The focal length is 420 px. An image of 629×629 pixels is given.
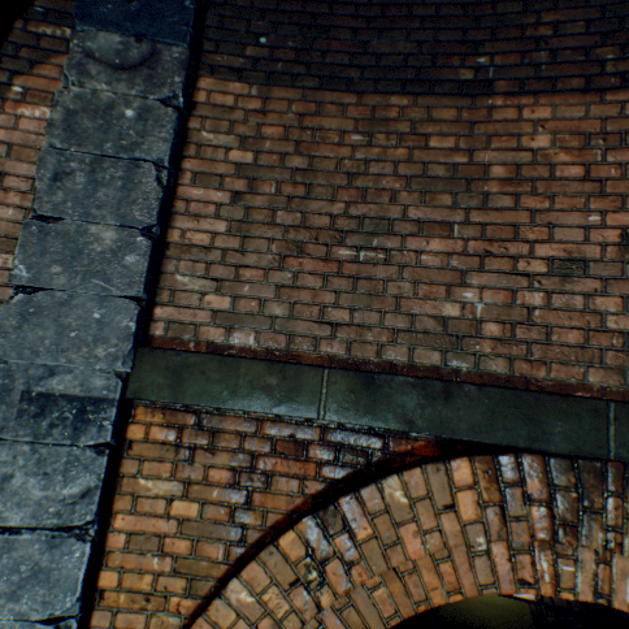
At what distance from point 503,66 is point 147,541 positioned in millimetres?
3361

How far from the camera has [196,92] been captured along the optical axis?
2.58m

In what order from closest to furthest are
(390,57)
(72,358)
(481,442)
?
(481,442)
(72,358)
(390,57)

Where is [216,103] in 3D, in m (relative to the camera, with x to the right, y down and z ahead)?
(-0.62, -1.34, 2.57)

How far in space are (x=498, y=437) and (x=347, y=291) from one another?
3.55ft

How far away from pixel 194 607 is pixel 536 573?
1727 mm

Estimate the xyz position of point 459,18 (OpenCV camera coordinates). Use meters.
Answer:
(0.92, -1.88, 2.43)

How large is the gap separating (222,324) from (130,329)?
0.48 metres

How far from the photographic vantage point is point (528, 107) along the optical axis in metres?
2.27

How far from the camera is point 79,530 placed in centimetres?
223

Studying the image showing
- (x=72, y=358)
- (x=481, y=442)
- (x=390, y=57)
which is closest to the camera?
(x=481, y=442)

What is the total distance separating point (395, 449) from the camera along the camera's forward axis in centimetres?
226

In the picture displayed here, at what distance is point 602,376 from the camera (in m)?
2.03

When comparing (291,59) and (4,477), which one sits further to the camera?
(291,59)

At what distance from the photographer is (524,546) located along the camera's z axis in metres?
2.08

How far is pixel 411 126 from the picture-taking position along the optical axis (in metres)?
2.42

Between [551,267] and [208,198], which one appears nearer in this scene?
[551,267]

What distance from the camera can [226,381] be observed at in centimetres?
232

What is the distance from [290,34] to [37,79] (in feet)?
5.17

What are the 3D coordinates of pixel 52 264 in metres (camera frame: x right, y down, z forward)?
(-1.37, -0.27, 2.28)

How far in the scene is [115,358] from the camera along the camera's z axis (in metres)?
2.26

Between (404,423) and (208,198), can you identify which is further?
(208,198)

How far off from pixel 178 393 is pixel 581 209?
2396 mm
